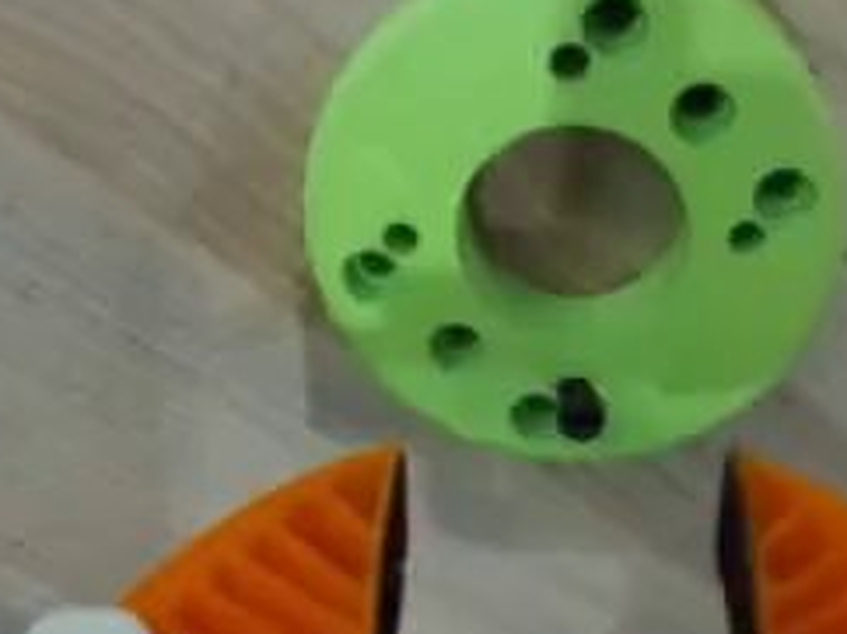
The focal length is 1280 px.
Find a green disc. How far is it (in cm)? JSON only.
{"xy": [579, 33], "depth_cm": 19.7}
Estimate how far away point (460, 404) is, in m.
0.236
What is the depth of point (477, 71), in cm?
20.1
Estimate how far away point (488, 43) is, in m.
0.198
